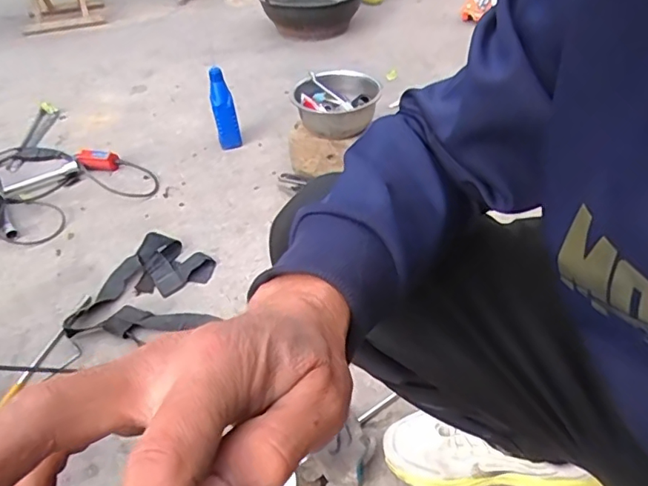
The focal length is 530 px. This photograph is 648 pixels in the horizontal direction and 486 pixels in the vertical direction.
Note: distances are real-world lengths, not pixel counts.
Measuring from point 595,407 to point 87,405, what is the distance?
0.418 m

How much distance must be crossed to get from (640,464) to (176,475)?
1.321 ft

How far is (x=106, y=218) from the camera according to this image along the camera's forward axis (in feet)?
3.611

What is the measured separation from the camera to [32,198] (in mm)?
1156

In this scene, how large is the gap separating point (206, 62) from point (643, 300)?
166.2 cm

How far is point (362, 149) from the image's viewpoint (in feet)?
1.241

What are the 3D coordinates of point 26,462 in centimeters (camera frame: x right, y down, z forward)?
(-8.2, 6.1, 14.6)

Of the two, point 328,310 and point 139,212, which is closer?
point 328,310

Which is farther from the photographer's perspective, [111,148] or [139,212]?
[111,148]

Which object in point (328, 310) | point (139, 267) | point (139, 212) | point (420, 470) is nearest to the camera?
point (328, 310)

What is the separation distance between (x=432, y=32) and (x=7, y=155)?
4.337 feet

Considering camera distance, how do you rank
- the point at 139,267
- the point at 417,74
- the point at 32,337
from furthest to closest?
the point at 417,74 → the point at 139,267 → the point at 32,337

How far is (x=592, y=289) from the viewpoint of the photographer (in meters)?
0.309

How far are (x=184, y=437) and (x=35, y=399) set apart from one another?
45 millimetres

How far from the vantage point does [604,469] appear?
418 millimetres

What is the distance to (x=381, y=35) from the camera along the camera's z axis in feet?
5.807

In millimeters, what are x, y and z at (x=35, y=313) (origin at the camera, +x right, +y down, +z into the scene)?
(-498, 121, 915)

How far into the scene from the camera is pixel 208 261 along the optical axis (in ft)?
3.189

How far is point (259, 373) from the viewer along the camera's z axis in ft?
0.601

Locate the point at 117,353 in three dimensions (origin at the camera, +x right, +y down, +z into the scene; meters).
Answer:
(-0.329, 0.177, 0.845)

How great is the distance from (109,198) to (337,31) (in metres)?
1.020

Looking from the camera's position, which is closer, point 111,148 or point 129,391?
point 129,391

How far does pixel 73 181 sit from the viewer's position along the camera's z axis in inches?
47.18
